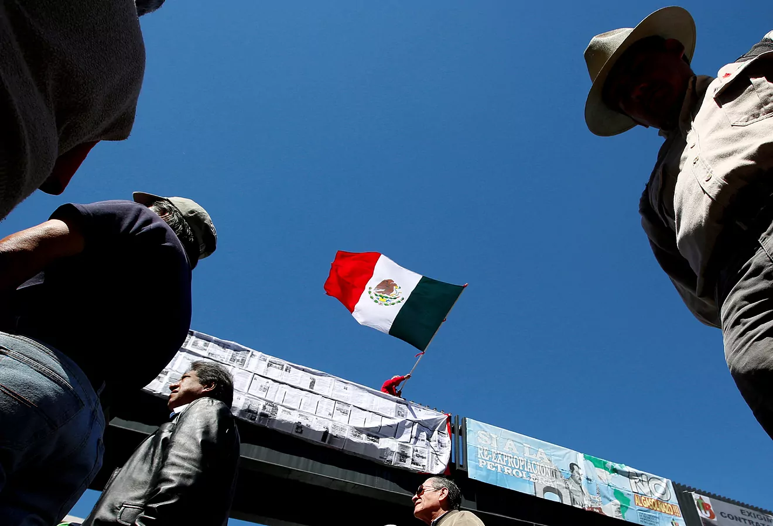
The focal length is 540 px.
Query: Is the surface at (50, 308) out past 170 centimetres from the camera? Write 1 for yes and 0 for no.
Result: 0
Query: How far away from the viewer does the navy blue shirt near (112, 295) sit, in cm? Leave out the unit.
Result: 120.7
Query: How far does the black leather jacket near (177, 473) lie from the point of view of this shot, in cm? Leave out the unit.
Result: 144.7
